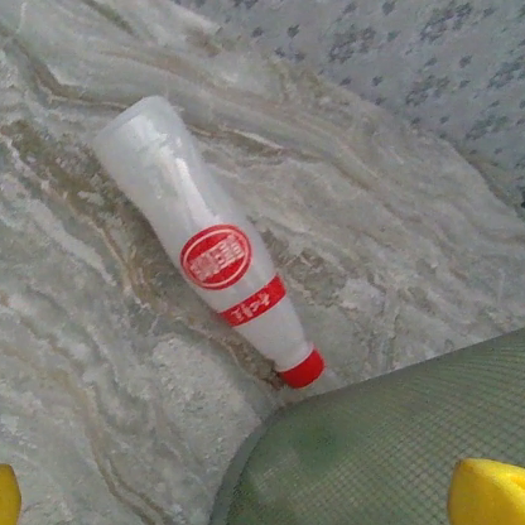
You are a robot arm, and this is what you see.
Tapping the small white bottle seen at <144, 148> on its left edge sends it which way, away from the centre or toward the centre of the image?
Answer:
Toward the centre
Is the strip of image to the left of the small white bottle seen at <144, 148> narrower than the strip to its right?
Answer:
Yes
